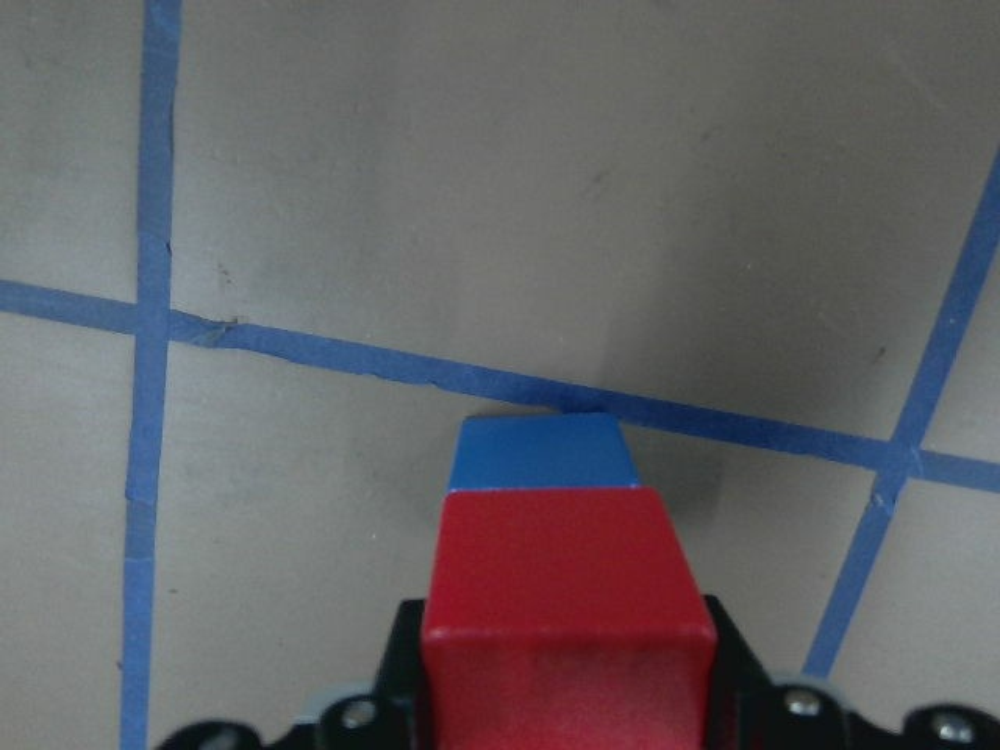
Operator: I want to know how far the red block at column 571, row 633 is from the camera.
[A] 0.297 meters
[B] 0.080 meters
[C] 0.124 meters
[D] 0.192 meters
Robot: C
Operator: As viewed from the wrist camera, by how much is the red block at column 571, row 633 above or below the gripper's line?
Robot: Up: 0.017 meters
